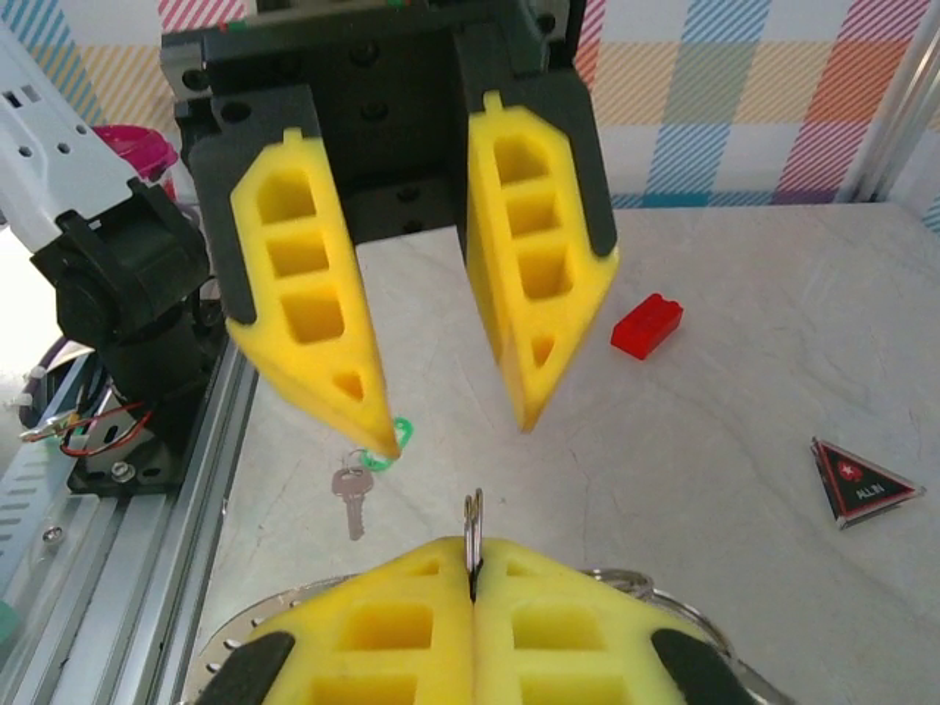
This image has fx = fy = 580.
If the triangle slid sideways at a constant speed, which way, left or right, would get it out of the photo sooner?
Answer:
right
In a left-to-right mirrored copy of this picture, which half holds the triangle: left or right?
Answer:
left
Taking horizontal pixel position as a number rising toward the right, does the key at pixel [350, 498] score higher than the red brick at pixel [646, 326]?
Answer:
no
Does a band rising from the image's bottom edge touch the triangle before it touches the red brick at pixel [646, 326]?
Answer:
yes
